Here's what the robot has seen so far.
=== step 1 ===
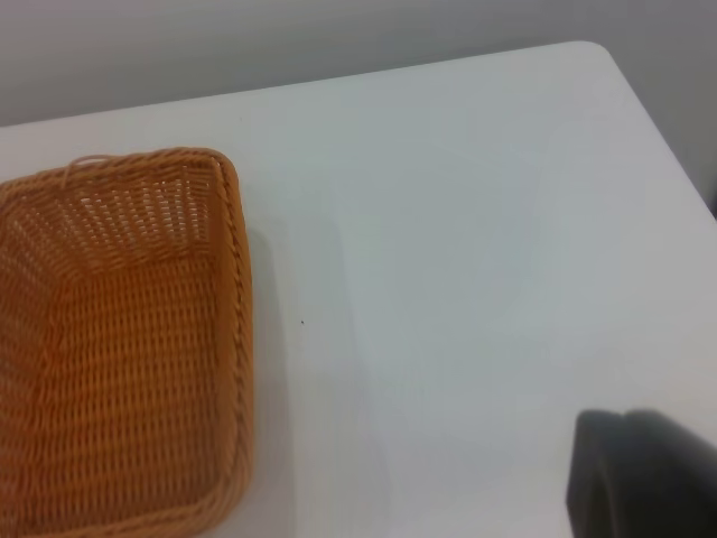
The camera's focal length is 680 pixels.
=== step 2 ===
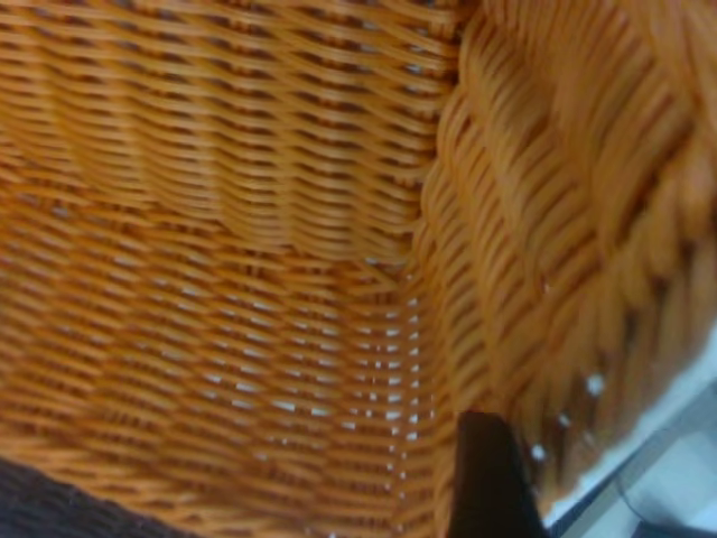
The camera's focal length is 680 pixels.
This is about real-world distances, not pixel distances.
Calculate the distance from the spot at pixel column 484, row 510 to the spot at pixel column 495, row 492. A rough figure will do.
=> Approx. 5 mm
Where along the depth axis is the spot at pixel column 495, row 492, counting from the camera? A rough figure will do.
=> Approx. 95 mm
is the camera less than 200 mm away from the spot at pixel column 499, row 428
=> Yes
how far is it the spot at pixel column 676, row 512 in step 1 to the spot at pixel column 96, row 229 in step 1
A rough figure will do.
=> Approx. 478 mm
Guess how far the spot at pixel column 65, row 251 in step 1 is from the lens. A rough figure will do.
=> Approx. 510 mm
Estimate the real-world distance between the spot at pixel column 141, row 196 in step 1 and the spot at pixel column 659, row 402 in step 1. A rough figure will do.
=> Approx. 375 mm
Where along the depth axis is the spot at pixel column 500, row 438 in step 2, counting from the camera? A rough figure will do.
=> Approx. 110 mm
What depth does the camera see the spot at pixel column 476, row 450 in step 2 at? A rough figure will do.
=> Approx. 106 mm
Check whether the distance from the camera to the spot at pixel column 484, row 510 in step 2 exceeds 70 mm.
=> Yes
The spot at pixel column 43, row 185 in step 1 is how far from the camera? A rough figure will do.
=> Approx. 472 mm
